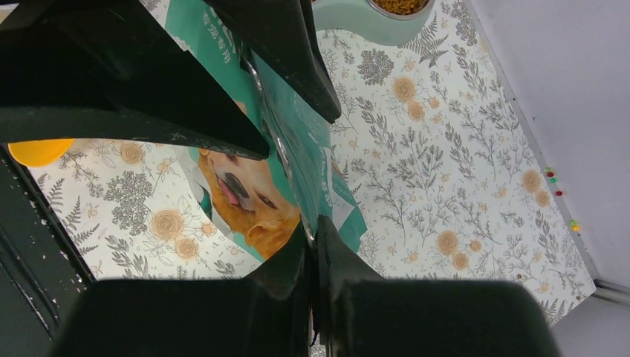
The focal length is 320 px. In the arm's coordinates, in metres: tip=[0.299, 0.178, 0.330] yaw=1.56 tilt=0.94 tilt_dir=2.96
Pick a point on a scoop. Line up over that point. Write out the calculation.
Scoop: at (36, 154)
Spot straight below the gripper: (266, 204)
Offset right in the image ≈ -0.265 m
Offset up in the image ≈ 0.059 m
Image right, in the arm's axes = (cos(yaw), sin(yaw)) = (cos(1.56), sin(1.56)) = (0.011, 1.000)
Image up, in the arm's axes = (-sin(yaw), cos(yaw)) = (-1.000, 0.011)
Move = offset right * image right + offset up * image up = -0.265 * (0.011, 1.000) + 0.059 * (-1.000, 0.011) = (-0.062, -0.264) m
New position = tip + move = (0.299, 0.178) + (-0.062, -0.264) = (0.237, -0.086) m
Length of the move = sqrt((-0.062)^2 + (-0.264)^2) = 0.271 m
Lined up before moving (within 0.02 m)? 0.271 >= 0.02, so no
